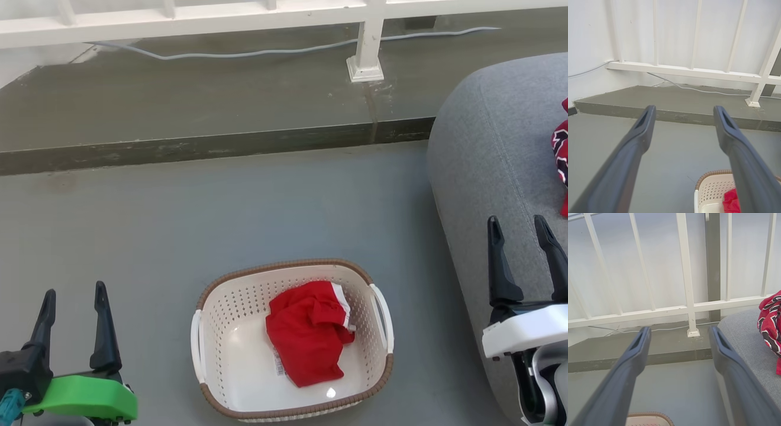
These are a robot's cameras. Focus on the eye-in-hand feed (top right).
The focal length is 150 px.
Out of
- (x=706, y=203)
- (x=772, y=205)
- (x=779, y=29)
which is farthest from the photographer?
(x=779, y=29)

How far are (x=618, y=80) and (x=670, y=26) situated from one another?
45.9 cm

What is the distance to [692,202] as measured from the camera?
0.490 metres

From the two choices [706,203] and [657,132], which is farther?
[657,132]

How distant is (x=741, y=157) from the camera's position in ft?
0.216

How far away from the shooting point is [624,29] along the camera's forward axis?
74.4 centimetres

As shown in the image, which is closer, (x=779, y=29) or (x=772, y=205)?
(x=772, y=205)

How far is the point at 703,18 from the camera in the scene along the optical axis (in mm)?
829

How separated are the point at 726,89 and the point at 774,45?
407mm

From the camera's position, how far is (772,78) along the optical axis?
74.7 cm

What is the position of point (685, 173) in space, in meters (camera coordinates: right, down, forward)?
(0.045, 0.265, 0.573)

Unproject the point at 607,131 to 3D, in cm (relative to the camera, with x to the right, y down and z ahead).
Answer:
(-33.8, 12.5, 72.8)

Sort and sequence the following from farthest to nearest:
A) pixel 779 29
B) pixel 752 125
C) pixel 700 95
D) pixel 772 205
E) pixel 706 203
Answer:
pixel 700 95
pixel 752 125
pixel 779 29
pixel 706 203
pixel 772 205

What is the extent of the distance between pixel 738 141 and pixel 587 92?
2.947ft

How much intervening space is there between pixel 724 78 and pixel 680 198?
59.2 cm

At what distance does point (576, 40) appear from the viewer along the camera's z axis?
2.104ft

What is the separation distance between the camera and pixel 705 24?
84.9cm

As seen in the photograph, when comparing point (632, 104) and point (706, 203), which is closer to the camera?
point (706, 203)

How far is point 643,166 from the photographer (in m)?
0.588

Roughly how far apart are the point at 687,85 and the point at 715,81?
8.07 inches

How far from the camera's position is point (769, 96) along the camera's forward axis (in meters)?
0.992

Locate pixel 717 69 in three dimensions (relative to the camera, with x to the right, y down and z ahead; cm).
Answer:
(30.9, -26.8, 100.6)

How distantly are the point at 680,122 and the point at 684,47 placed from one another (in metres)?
0.506
